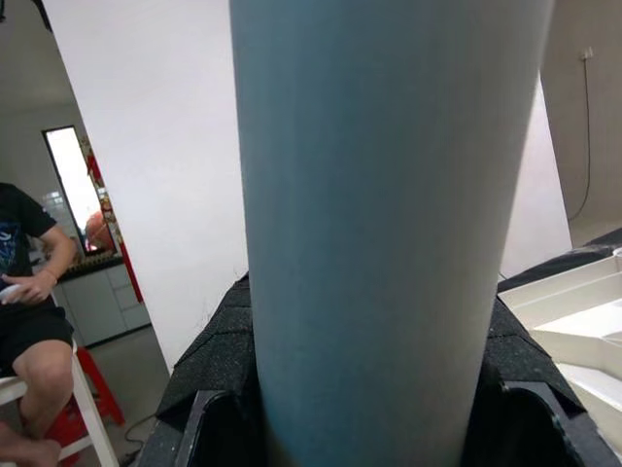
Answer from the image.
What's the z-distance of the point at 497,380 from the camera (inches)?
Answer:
2.3 inches
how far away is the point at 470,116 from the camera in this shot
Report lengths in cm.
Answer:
4.8 centimetres
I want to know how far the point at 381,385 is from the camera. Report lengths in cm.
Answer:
5.4 centimetres
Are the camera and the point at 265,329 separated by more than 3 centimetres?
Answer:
yes
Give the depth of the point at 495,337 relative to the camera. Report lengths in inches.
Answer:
2.6 inches
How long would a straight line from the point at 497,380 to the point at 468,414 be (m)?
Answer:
0.007 metres
